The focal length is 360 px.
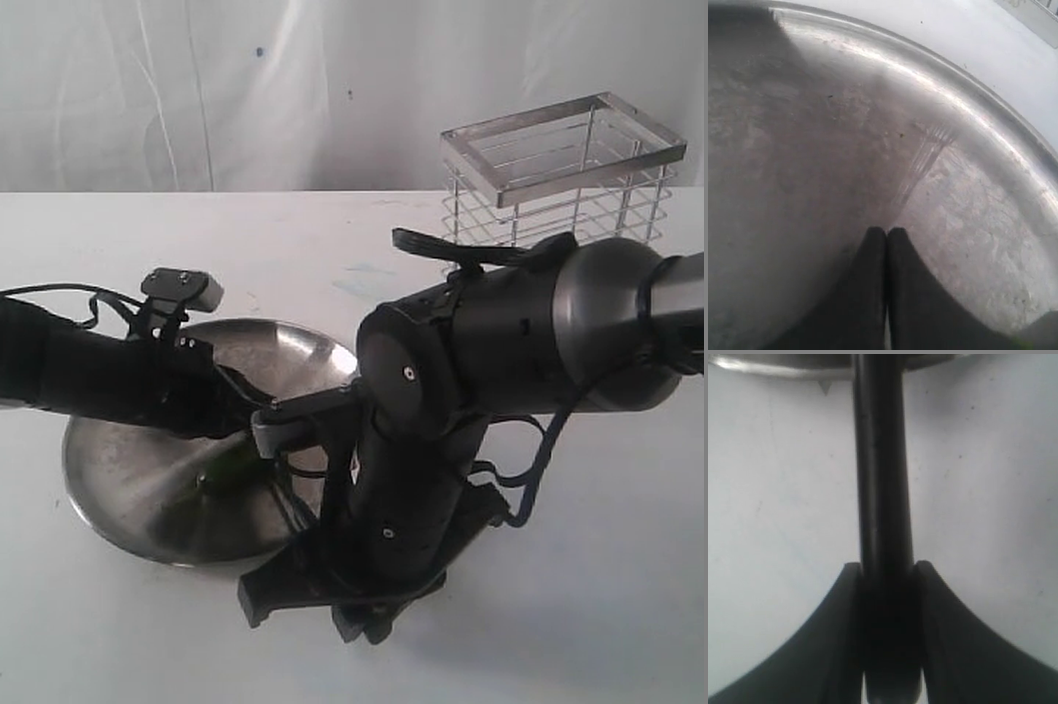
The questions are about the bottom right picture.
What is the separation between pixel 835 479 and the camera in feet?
0.497

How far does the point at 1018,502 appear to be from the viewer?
14.0 centimetres

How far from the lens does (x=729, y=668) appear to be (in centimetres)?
18.9

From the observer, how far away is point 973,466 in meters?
0.138

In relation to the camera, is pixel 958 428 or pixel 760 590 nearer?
pixel 958 428

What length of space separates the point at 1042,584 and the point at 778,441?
0.123 metres

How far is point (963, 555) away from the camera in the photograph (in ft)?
0.490

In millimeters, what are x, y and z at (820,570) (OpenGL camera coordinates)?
(-29, -19, -166)

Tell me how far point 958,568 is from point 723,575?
11.0cm

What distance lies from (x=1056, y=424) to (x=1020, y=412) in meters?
0.013

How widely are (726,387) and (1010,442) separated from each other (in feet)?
0.373

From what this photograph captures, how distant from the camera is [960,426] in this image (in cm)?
13.4

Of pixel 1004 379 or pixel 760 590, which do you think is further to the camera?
pixel 760 590

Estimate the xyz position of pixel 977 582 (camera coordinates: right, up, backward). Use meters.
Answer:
(0.040, -0.022, -0.152)

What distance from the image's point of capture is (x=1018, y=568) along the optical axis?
0.148m

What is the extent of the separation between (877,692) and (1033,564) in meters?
0.080

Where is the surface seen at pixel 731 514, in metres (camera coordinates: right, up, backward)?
(-0.069, 0.007, -0.163)

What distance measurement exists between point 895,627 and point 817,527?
67mm

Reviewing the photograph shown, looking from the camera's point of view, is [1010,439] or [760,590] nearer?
[1010,439]

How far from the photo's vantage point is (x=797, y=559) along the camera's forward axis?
165 mm

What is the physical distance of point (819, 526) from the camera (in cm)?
15.9
